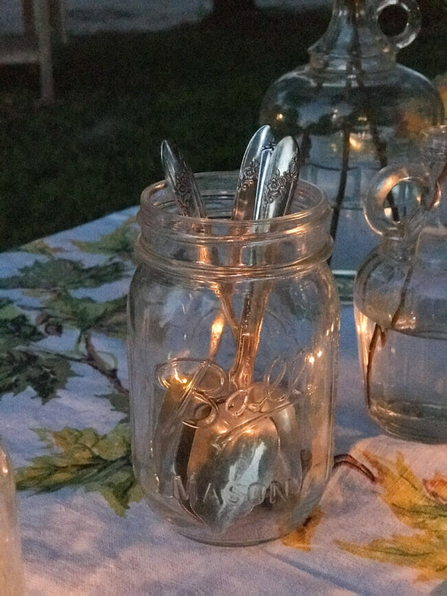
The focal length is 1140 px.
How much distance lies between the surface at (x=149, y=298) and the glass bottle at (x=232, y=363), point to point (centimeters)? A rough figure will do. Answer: ~4 centimeters.
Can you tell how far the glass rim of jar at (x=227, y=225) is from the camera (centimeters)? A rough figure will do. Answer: ~41 centimeters.
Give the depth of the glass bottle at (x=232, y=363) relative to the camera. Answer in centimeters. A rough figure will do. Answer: ~45 centimeters.
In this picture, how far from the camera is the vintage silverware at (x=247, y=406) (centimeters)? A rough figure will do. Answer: ~43 centimeters.
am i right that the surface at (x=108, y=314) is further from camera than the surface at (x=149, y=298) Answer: Yes.
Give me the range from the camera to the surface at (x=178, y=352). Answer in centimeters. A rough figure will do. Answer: ~46 centimeters.
